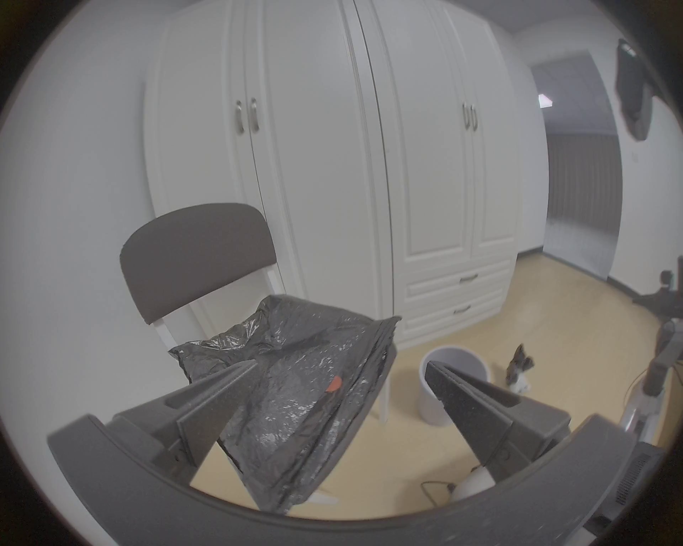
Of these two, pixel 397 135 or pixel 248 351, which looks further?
pixel 397 135

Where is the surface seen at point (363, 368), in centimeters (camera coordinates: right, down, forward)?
(3.9, 16.4, 30.0)

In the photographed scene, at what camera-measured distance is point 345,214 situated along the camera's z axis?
571 millimetres

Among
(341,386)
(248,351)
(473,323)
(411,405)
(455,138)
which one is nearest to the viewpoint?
(341,386)

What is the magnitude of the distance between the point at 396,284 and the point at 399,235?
192mm

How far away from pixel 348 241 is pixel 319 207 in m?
0.145

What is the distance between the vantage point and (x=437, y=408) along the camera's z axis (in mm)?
448

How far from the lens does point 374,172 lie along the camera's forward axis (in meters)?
0.534

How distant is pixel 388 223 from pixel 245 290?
549 millimetres

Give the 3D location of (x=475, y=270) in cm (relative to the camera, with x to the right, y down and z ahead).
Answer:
(64.1, -1.5, 75.9)

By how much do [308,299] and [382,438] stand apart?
0.576m

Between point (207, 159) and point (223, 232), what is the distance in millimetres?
270

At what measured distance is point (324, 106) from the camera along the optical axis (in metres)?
0.432

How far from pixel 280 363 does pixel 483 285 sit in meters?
0.989

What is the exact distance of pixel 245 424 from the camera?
21.1 cm

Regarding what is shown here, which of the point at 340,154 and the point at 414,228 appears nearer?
the point at 340,154

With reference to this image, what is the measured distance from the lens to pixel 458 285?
2.529 ft

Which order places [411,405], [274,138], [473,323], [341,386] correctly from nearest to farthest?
[341,386] → [274,138] → [411,405] → [473,323]

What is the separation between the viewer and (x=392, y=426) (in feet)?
1.787

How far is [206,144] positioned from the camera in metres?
0.409

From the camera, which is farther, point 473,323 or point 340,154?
point 473,323

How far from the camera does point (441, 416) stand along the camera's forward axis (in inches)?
18.07

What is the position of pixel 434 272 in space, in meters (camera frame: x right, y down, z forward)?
(0.387, -0.008, 0.716)
